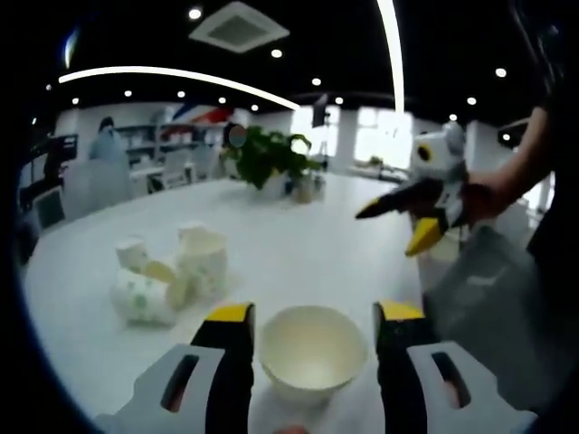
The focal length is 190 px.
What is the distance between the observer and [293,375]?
0.277 feet

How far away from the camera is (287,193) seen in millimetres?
828

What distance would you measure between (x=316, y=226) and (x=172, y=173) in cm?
263.5

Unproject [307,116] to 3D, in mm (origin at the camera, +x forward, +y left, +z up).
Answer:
(5268, 84, 3242)

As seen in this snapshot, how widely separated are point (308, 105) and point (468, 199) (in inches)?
240.98

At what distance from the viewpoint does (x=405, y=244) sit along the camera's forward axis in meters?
0.472

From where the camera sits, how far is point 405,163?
4532 mm

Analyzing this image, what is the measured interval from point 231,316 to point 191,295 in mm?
193

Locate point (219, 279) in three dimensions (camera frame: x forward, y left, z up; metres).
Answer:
(0.237, 0.124, -0.079)

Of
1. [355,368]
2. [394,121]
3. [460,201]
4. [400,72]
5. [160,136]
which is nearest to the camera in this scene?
[355,368]

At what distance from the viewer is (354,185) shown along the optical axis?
1314 millimetres

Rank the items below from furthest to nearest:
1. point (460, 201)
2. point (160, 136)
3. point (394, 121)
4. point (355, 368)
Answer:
1. point (394, 121)
2. point (160, 136)
3. point (460, 201)
4. point (355, 368)

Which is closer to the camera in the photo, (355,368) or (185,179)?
(355,368)

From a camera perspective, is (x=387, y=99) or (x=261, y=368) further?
(x=387, y=99)

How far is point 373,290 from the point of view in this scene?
11.62 inches

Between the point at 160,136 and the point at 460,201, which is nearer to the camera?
the point at 460,201

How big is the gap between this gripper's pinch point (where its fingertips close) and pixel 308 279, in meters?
0.197

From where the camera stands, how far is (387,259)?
39.5 centimetres

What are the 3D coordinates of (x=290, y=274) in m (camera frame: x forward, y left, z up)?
(0.327, 0.033, -0.090)

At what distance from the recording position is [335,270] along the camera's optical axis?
346mm

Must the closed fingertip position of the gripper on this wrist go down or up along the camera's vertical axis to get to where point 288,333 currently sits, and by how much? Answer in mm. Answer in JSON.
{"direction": "down", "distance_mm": 22}

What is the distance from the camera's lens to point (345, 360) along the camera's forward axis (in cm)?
9.2

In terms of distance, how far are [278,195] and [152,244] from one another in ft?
1.764

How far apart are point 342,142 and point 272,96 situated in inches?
94.00

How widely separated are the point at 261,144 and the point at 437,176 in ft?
1.920

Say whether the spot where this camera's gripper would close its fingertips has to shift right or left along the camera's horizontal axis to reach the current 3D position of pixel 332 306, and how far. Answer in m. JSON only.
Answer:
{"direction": "right", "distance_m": 0.035}

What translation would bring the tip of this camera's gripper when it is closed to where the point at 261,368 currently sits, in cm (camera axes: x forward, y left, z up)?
(3.1, 4.8, -10.2)
